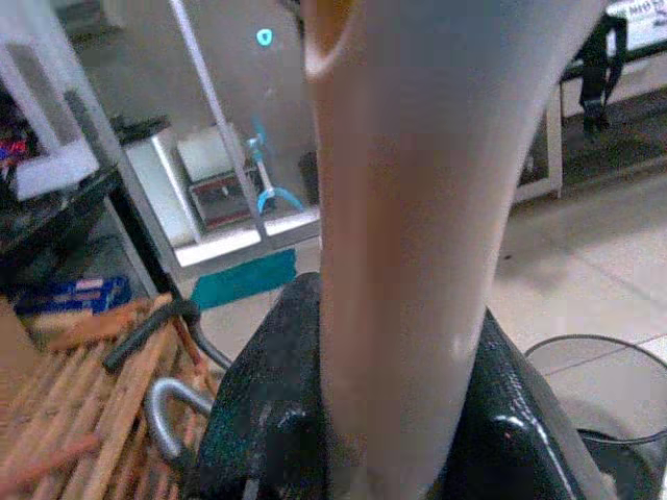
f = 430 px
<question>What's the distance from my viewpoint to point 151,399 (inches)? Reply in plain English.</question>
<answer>Point 151,399 sits about 27.4 inches away.</answer>
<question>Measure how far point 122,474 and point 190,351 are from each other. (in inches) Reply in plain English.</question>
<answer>My estimate is 12.3 inches.</answer>
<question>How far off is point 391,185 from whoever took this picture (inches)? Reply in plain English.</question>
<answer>Maybe 2.1 inches.</answer>
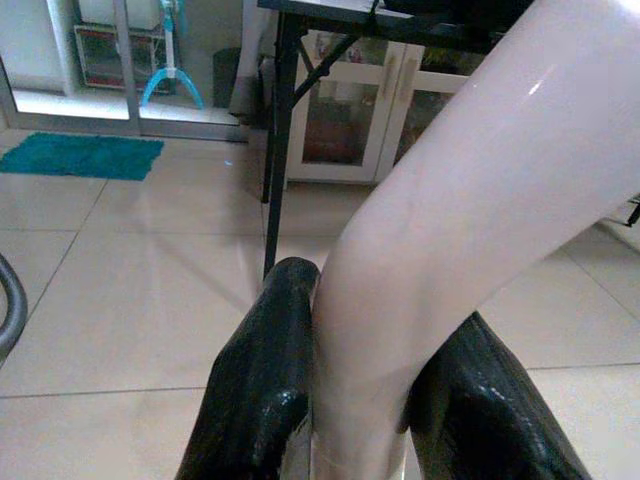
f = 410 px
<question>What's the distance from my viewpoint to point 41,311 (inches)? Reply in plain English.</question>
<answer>Point 41,311 sits about 34.4 inches away.</answer>
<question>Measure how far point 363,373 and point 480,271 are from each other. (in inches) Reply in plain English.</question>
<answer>My estimate is 1.0 inches.</answer>
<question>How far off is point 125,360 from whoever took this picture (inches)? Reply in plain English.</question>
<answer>Maybe 32.0 inches.</answer>
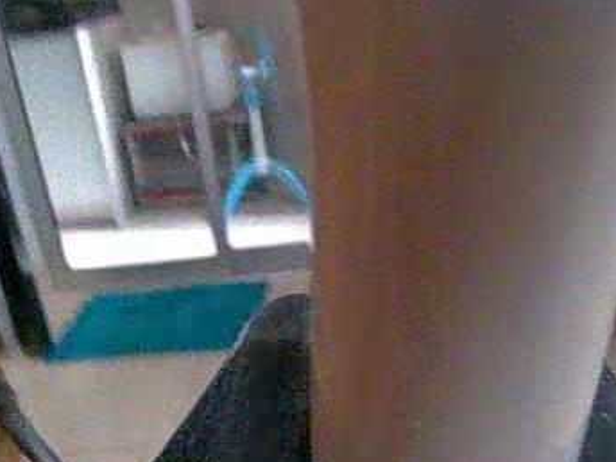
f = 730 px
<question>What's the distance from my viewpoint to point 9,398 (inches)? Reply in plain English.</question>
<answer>Point 9,398 sits about 36.4 inches away.</answer>
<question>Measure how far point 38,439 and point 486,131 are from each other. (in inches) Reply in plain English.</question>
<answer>My estimate is 46.3 inches.</answer>
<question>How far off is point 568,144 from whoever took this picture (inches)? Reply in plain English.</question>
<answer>Maybe 1.8 inches.</answer>
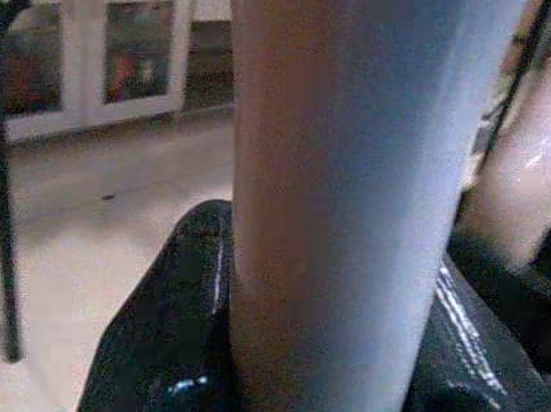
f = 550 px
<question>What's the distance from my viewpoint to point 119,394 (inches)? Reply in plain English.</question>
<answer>Point 119,394 sits about 2.3 inches away.</answer>
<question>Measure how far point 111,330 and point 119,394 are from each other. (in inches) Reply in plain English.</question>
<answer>My estimate is 0.4 inches.</answer>
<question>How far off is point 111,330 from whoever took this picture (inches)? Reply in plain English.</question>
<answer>Maybe 2.6 inches.</answer>
